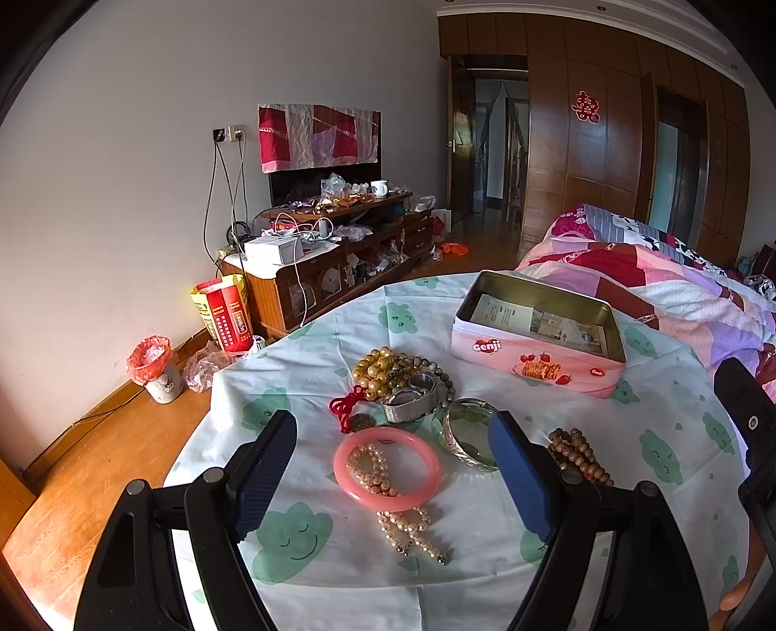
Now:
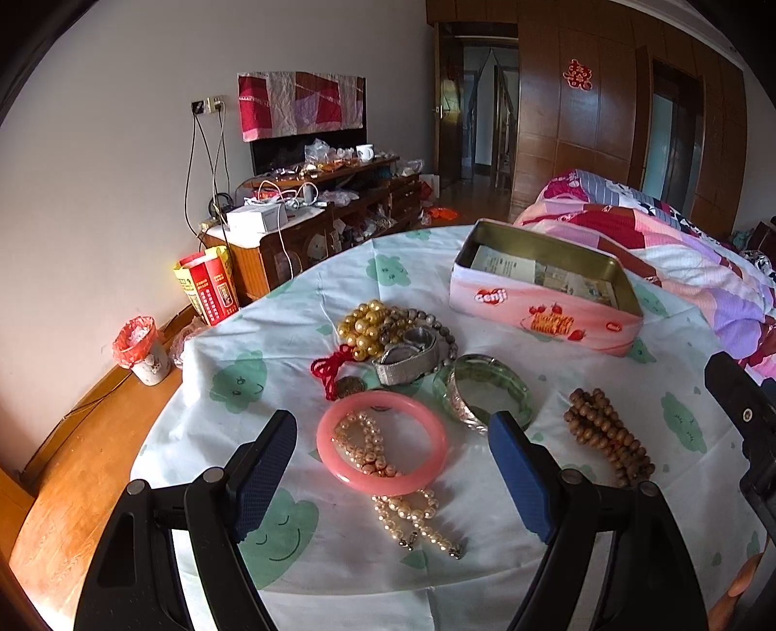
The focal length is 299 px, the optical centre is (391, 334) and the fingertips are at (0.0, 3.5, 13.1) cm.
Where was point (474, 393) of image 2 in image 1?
[466, 431]
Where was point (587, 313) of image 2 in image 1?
[573, 361]
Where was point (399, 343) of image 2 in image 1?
[405, 388]
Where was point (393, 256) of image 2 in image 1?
[402, 304]
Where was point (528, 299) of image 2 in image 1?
[520, 349]
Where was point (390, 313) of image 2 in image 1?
[398, 360]
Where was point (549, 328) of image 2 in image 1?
[538, 374]
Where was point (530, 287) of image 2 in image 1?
[522, 338]
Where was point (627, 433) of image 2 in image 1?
[599, 467]
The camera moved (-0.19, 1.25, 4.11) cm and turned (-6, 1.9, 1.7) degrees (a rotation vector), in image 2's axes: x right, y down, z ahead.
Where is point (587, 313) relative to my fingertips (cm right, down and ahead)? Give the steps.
Same point in image 1: (573, 361)
Lens distortion: too large to triangulate
Depth ≈ 22.5 cm
Right of the camera ≈ 17.5 cm
Down from the camera ≈ -1.9 cm
From the fingertips = (right, down, depth) - fingertips = (17.5, -1.9, 22.5) - (0.0, 3.5, 13.1) = (17.5, -5.4, 9.4) cm
Between the fingers? no
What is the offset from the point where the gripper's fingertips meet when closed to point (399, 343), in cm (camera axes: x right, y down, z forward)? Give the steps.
Same point in image 1: (405, 388)
Lens distortion: small
Corrected for the turn = (405, 388) rotated by (6, -1.9, -1.7) degrees = (396, 356)
Parallax in y = 356 - 343 = 13 px
Pixels from centre = 356 - 334 = 22 px
Depth = (focal length · move down - pixels from centre · move ahead) / parallax = (299 · 1.25 - 22 · 4.11) / 13 = (373.75 - 90.42) / 13 = 283.33 / 13 = 21.8 cm
Right of the camera = (x - centre x) · depth / focal length = (399 - 391) · 21.8 / 299 = 0.6 cm
Down from the camera = (y - centre y) · depth / focal length = (343 - 334) · 21.8 / 299 = 0.7 cm
From the fingertips = (right, down, depth) - fingertips = (0.6, 0.7, 21.8) - (0.0, 3.5, 13.1) = (0.6, -2.8, 8.7) cm
Between the fingers? no
